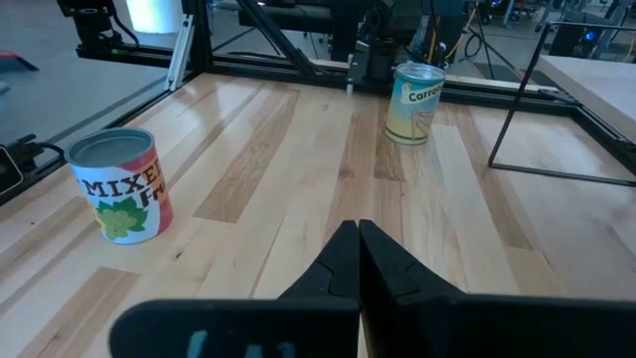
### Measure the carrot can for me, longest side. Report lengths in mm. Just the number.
113

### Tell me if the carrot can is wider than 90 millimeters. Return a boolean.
false

